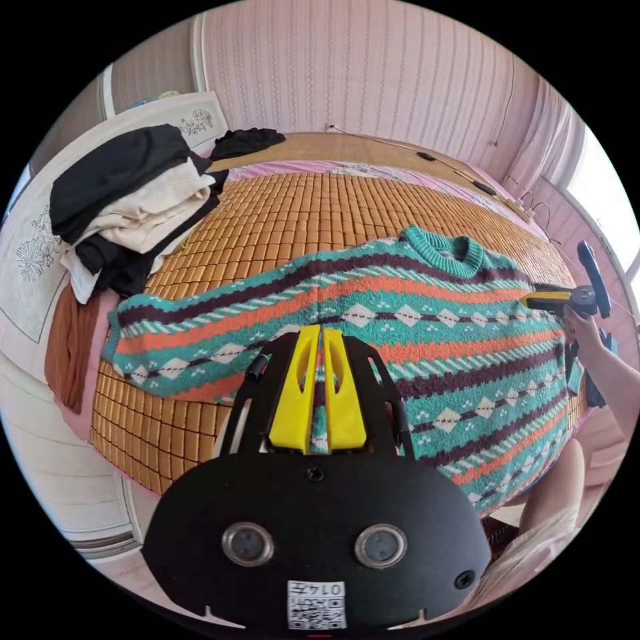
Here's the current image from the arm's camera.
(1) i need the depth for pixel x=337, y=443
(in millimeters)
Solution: I'd say 60 mm.
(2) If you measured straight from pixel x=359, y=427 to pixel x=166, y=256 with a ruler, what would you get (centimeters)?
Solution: It comes to 47.9 cm.
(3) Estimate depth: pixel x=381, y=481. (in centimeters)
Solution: That's 4.3 cm.
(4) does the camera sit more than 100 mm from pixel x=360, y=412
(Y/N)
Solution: N.
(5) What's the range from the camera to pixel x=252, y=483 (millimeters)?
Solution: Somewhere near 41 mm.
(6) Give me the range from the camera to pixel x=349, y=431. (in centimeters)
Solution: About 6.4 cm from the camera.
